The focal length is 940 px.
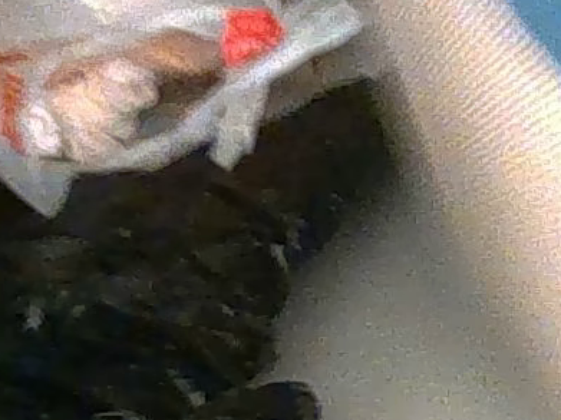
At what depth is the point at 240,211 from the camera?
463 mm

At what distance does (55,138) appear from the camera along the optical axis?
1.627 ft

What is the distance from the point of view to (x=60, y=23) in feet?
1.524

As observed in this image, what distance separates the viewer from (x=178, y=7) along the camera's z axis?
1.472 feet

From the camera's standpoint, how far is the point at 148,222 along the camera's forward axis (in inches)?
17.63

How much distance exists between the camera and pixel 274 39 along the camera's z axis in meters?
0.443

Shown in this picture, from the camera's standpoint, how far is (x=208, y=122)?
47.1 cm

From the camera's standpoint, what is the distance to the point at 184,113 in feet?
1.591

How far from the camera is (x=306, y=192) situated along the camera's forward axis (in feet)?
1.606
